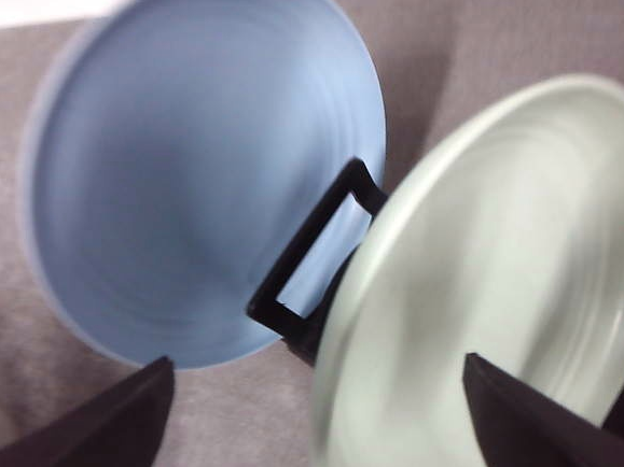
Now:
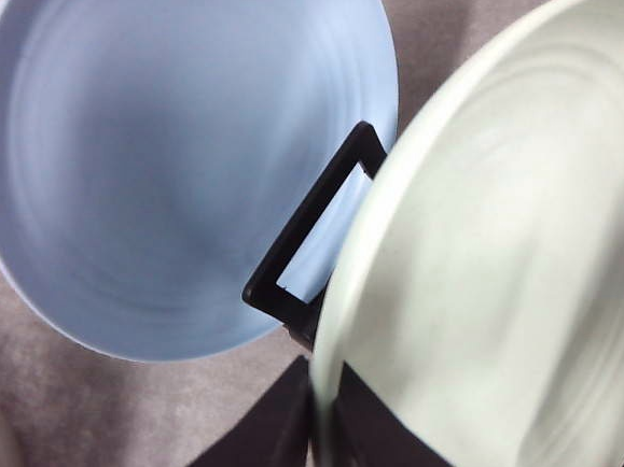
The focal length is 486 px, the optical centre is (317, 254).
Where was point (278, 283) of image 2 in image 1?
[278, 300]
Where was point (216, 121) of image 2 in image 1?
[225, 157]
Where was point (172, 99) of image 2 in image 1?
[189, 139]
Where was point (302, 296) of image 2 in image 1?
[299, 312]
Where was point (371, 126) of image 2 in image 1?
[362, 161]
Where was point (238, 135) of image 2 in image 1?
[244, 169]
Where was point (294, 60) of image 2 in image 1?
[294, 105]
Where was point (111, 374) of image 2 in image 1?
[119, 387]
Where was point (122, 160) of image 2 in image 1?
[144, 191]
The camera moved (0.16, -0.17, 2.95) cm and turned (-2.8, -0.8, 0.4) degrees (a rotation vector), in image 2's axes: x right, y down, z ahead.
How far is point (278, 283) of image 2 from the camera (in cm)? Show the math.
In image 1: (278, 300)
Lens distortion: small
Corrected for the turn = (278, 300) rotated by (2.8, 0.8, -0.4) degrees = (285, 276)
Parallax in x = 285 - 278 = 7 px, too small to triangulate
Depth by eye ≈ 25.4 cm
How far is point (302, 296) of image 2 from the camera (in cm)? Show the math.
In image 1: (299, 312)
Lens distortion: small
Corrected for the turn = (299, 312) rotated by (2.8, 0.8, -0.4) degrees = (306, 288)
Parallax in y = 288 - 296 = -8 px, too small to triangulate
Depth by eye ≈ 26.6 cm
